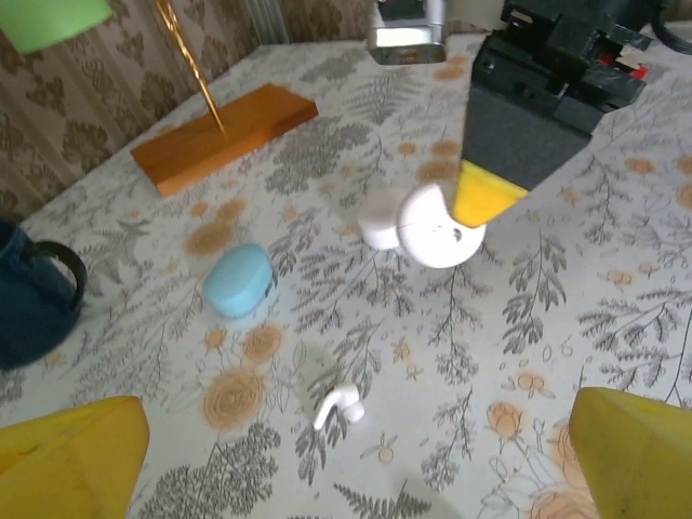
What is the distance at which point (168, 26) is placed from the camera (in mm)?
444

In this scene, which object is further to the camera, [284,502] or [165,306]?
[165,306]

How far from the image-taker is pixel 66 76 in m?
0.52

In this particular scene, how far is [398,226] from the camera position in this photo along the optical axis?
0.24 meters

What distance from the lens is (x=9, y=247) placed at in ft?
0.94

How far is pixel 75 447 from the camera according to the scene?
0.07 m

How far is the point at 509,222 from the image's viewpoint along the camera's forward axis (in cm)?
32.6

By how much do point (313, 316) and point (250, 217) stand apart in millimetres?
146

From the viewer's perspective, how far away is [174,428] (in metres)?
0.26

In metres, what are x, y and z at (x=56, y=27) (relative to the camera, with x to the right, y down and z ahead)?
(-0.223, -0.177, 0.318)

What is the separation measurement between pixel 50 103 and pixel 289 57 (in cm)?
36.3

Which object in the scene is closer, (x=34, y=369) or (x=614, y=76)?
(x=614, y=76)

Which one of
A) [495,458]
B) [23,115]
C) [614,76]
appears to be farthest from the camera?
[23,115]

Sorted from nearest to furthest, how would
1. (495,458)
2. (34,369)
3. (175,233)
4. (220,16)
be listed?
(495,458)
(34,369)
(175,233)
(220,16)

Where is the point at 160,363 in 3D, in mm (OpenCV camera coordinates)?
(-134, 74, 297)

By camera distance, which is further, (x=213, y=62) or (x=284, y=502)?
(x=213, y=62)

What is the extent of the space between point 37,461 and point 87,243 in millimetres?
428

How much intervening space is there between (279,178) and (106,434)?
376mm

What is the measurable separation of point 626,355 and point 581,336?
0.02m

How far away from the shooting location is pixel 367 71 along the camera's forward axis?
0.59 m

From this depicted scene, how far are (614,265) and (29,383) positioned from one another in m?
0.42

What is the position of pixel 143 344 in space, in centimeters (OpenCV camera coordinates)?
(-15.5, 6.3, 31.4)

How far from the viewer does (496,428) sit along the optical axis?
0.723 feet
